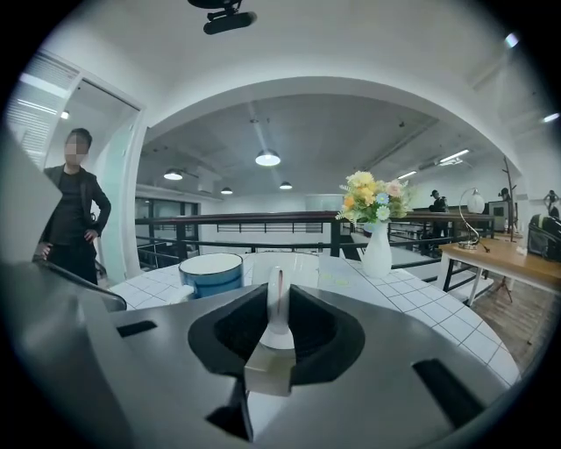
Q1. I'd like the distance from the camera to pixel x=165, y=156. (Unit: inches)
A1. Approximately 128 inches.

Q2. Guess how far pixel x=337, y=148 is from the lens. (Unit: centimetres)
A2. Approximately 388 centimetres.

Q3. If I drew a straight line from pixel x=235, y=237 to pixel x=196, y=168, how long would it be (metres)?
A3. Approximately 3.41 metres.

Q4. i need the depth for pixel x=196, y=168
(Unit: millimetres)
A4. Approximately 3970 millimetres.

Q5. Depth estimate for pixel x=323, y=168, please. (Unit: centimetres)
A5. Approximately 501 centimetres.

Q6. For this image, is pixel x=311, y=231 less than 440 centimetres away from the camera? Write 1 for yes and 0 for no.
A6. 0

